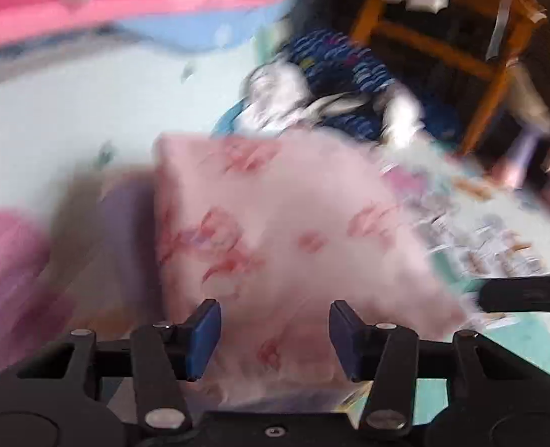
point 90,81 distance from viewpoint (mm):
279
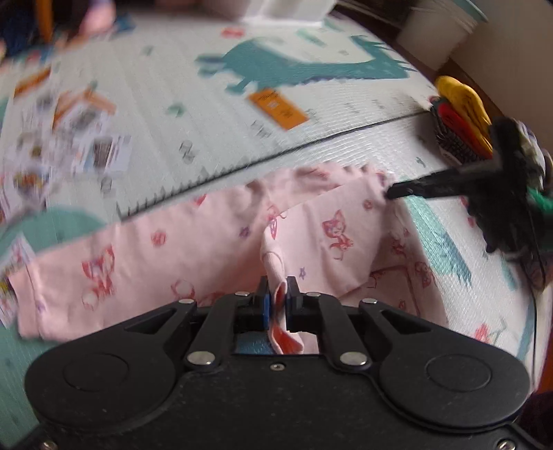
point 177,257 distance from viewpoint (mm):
218
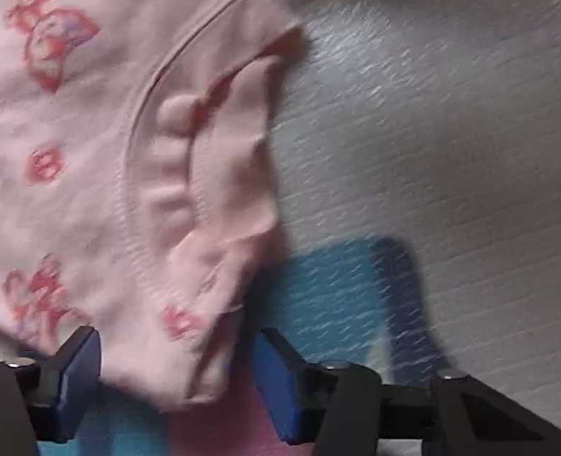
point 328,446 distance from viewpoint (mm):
76
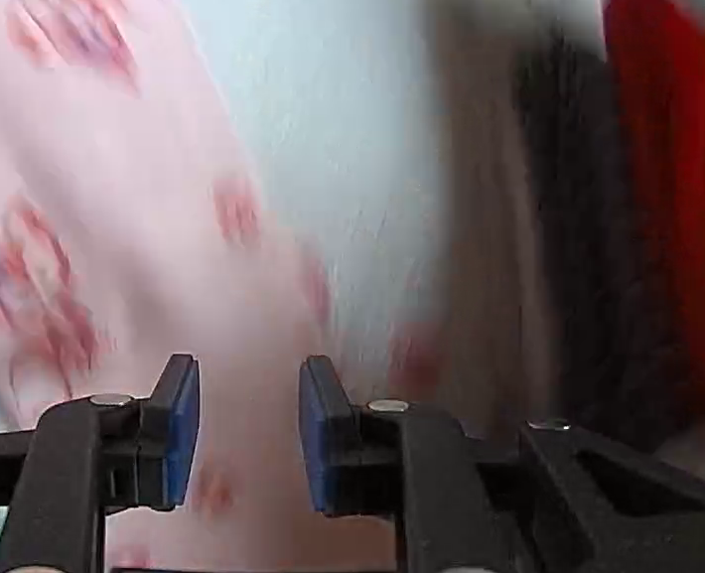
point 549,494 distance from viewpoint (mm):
80
